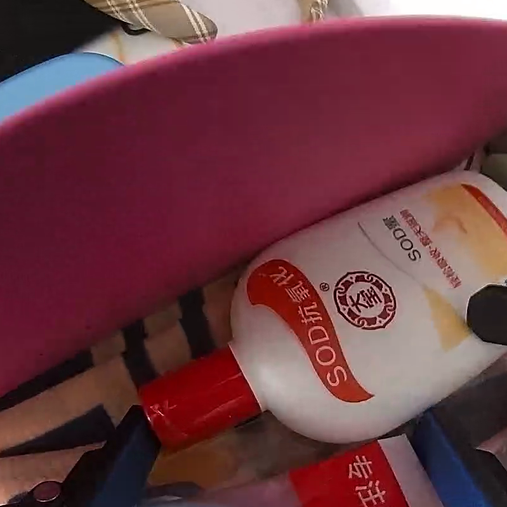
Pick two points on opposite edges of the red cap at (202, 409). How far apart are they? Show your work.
Real size ≈ 2.0 cm
Edges: (182, 366), (214, 436)
Apparent size = √((214 - 182)² + (436 - 366)²) = 77 px
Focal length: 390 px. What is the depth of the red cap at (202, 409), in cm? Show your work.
Distance = focal length · real size / apparent size = 390 · 2.0 / 77 = 10.1 cm
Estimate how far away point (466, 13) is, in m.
0.12
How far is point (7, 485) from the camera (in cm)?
8.8
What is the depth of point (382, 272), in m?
0.11
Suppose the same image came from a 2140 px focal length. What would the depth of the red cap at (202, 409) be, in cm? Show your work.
Distance = focal length · real size / apparent size = 2140 · 2.0 / 77 = 55.6 cm
